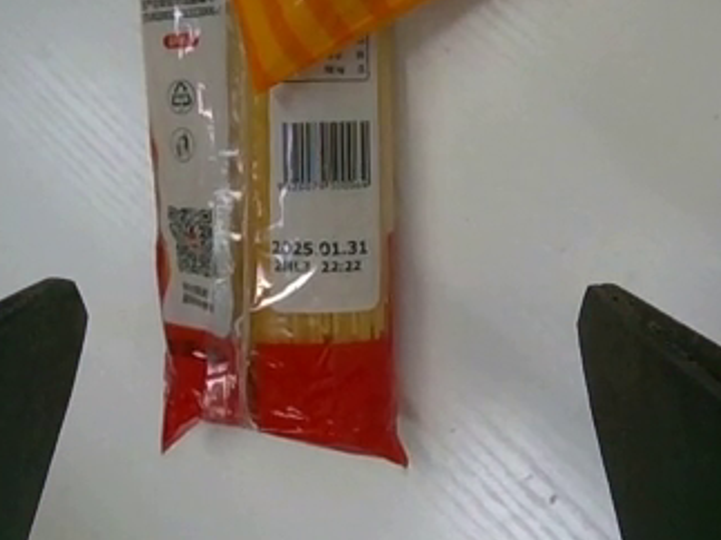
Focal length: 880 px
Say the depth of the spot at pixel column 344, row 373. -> 10.7 inches or so.
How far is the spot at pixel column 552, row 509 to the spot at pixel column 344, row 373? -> Roughly 3.3 inches.
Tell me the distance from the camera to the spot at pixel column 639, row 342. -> Estimated at 4.7 inches.
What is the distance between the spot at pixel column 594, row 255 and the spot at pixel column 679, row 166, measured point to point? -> Straight line: 1.5 inches.
